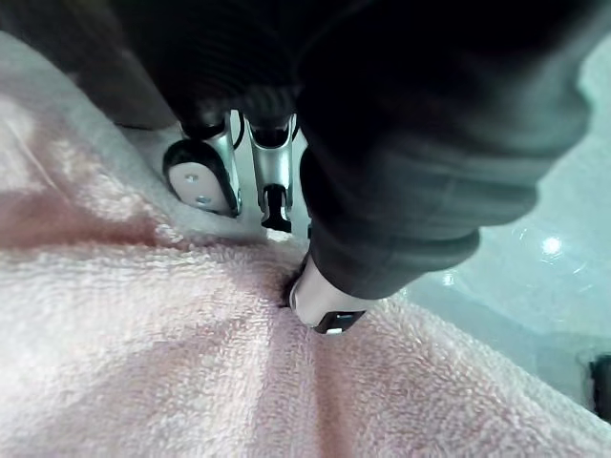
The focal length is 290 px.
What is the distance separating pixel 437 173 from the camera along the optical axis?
5.4cm

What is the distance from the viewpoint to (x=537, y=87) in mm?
44

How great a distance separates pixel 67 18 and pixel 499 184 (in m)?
0.13

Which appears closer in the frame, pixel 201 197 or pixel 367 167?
pixel 367 167

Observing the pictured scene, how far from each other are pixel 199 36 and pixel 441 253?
0.232 ft

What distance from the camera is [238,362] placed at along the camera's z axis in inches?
3.99

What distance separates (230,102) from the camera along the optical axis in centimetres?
7.8

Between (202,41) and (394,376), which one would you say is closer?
(202,41)

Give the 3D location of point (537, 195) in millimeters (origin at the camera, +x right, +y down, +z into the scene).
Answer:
(49, -9, 63)

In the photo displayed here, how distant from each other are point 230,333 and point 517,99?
0.339 ft

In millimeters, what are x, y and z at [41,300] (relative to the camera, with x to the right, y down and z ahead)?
(-96, 22, 101)

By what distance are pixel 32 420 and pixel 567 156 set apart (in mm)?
320

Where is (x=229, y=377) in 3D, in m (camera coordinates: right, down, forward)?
(-0.029, 0.048, 0.099)

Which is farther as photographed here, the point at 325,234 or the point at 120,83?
the point at 120,83

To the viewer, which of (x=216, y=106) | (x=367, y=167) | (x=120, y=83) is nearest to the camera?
(x=367, y=167)

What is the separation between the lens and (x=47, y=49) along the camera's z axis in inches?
3.87

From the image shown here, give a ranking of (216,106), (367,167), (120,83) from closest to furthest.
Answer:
(367,167), (216,106), (120,83)

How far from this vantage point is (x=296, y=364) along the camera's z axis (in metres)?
0.11

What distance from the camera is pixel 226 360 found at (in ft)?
0.33

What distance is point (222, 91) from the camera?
7.3 cm

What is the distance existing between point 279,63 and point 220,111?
33 mm

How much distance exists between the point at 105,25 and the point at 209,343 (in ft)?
0.36

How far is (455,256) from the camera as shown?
2.73 inches
